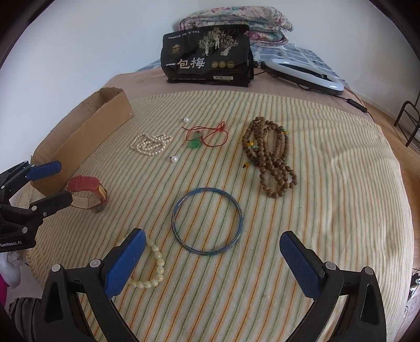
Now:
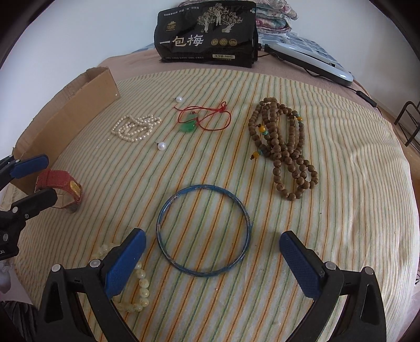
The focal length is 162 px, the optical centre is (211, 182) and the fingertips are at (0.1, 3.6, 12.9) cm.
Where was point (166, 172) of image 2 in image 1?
[178, 179]
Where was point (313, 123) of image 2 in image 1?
[298, 135]
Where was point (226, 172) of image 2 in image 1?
[224, 178]
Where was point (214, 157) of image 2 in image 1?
[215, 167]
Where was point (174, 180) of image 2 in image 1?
[184, 185]
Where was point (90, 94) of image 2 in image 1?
[108, 113]
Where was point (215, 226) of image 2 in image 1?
[215, 217]
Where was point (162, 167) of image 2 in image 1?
[175, 175]
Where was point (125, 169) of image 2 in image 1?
[145, 177]
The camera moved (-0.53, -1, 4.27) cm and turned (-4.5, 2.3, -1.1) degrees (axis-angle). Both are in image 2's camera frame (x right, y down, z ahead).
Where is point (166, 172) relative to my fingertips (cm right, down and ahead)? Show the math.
Same point in image 1: (178, 179)
Lens distortion: small
Corrected for the turn = (178, 179) rotated by (4.5, -2.3, 1.1) degrees = (171, 165)
Parallax in y = 165 − 172 = -7 px, too small to triangulate
Depth ≈ 13.9 cm
Right of the camera = (x − centre x) × depth / focal length = (166 − 211) × 13.9 / 162 = -3.9 cm
Down from the camera = (y − centre y) × depth / focal length = (172 − 182) × 13.9 / 162 = -0.9 cm
From the fingertips = (right, down, depth) − fingertips = (-3.9, -0.9, 13.9) − (0.1, 3.6, 12.9) = (-4.0, -4.5, 1.0) cm
Would closing now pinch that exact spot? no
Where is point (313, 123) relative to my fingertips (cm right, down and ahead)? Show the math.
Same point in image 1: (298, 135)
Lens distortion: too large to triangulate
Depth ≈ 16.0 cm
Right of the camera ≈ 12.5 cm
Down from the camera ≈ -7.2 cm
From the fingertips = (right, down, depth) − fingertips = (12.5, -7.2, 16.0) − (0.1, 3.6, 12.9) = (12.4, -10.8, 3.1) cm
Would closing now pinch that exact spot? no
